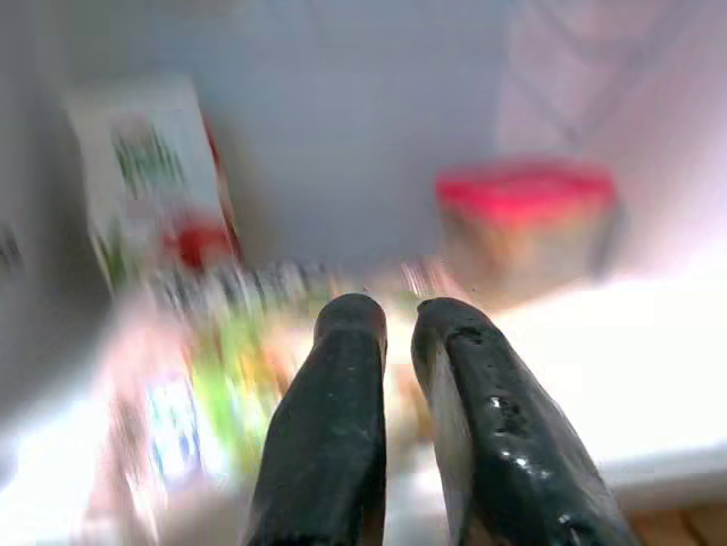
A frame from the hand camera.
Query: I'd like the distance from the camera to the point at (46, 494). Give it in inches. Answer in a sentence.
Result: Relative to the camera, the point at (46, 494) sits at a depth of 6.4 in.
Query: distance camera the red lid @ (526, 192)
Give it in inches. Answer in a sentence.
Result: The distance between the lens and the red lid @ (526, 192) is 11.1 in.
Query: Please give distance of the point at (118, 463) from the red lid @ (526, 192). Give it in inches. Answer in a sentence.
Result: The actual distance between the point at (118, 463) and the red lid @ (526, 192) is close to 9.9 in.
Query: Answer this for the image: the point at (579, 171) closer to the camera than the point at (118, 463)? (Y/N)
Result: N
